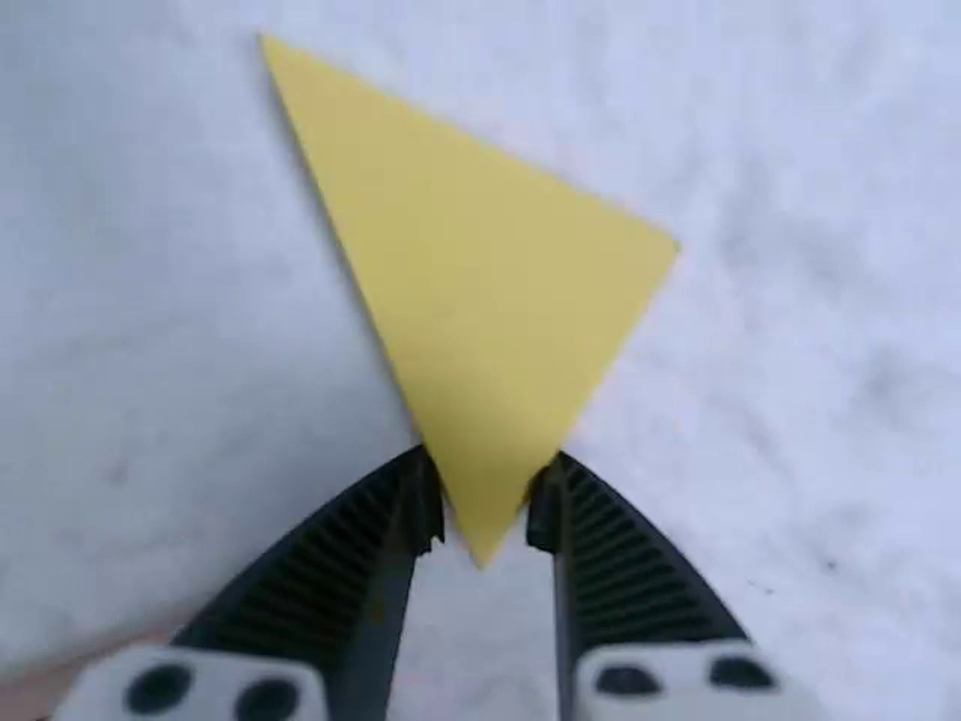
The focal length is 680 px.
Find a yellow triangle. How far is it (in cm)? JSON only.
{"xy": [505, 281], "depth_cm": 10.7}
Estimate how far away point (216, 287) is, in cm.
11.8
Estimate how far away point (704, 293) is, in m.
0.105
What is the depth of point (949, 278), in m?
0.099
